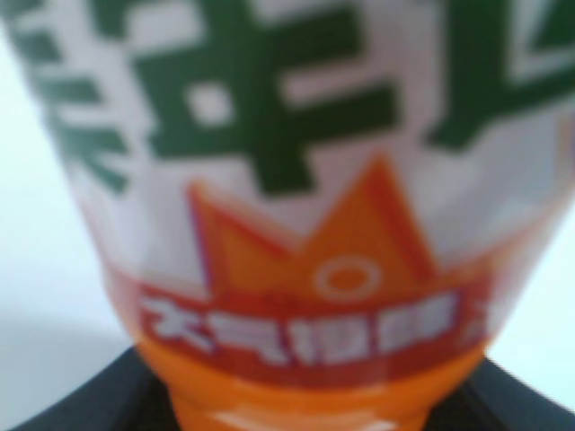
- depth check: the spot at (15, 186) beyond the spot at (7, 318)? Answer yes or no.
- yes
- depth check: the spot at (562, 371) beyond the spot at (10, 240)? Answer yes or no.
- no
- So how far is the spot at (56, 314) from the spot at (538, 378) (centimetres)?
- 20.1 cm
